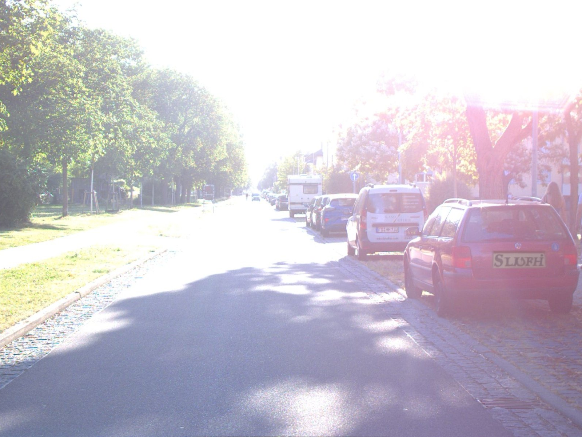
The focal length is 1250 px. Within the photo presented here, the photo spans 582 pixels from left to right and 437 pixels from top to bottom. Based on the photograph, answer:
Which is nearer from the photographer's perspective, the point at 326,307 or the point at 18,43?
the point at 326,307

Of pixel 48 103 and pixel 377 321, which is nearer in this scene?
pixel 377 321

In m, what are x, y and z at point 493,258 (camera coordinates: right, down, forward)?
(2.44, 0.48, 15.10)

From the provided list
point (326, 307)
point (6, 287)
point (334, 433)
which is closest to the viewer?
point (334, 433)

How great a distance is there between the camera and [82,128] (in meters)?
44.9

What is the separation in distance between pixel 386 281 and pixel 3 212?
22.9 m

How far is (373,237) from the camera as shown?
29098 mm

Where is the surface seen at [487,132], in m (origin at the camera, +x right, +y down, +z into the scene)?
(7.21, -3.14, 45.79)

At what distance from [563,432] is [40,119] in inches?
1477

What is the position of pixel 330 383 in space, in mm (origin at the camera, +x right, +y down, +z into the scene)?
(333, 1372, 10469)

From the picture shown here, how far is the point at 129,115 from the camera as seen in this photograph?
179ft

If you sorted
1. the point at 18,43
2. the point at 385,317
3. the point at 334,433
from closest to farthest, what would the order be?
the point at 334,433 → the point at 385,317 → the point at 18,43

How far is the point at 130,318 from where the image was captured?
15719 millimetres

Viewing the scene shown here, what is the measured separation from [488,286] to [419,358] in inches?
120

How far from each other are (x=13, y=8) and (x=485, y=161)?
34181mm

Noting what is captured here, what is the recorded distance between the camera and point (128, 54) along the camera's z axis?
56031mm

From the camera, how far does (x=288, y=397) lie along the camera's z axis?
964 cm

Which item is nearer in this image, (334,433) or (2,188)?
(334,433)

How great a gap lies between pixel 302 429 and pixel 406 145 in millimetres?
55038

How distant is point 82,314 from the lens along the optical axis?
1651cm

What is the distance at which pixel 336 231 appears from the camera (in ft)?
148

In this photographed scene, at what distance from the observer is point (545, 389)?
1042cm

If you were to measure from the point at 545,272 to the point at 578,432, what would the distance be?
661cm
